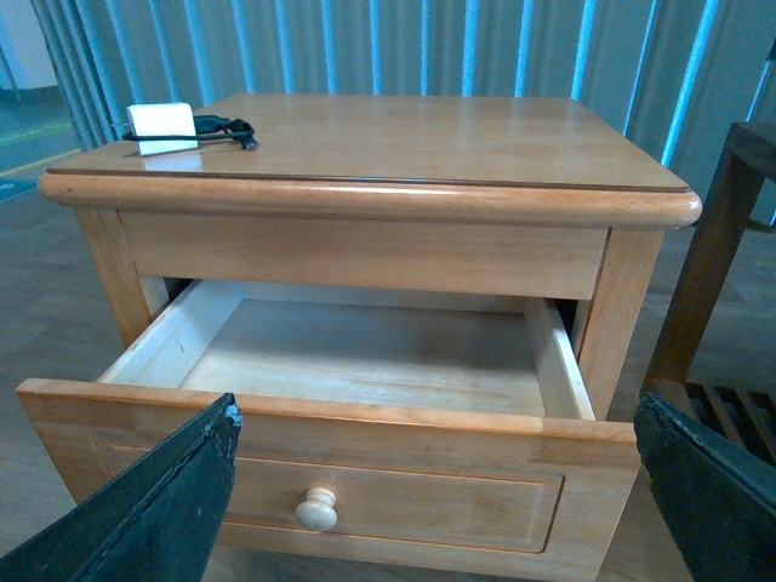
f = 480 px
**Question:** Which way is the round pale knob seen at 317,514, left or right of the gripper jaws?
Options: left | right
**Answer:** left

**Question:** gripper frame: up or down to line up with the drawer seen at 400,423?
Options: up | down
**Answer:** down

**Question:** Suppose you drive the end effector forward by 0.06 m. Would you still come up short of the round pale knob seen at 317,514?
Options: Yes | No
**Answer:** Yes

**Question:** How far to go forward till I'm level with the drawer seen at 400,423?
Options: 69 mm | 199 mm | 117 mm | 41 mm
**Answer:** 117 mm

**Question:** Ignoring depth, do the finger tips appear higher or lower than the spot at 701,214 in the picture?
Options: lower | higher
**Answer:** lower

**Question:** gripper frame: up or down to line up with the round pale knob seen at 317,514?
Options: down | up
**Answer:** down

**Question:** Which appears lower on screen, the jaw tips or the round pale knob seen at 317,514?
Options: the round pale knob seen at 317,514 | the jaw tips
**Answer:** the round pale knob seen at 317,514

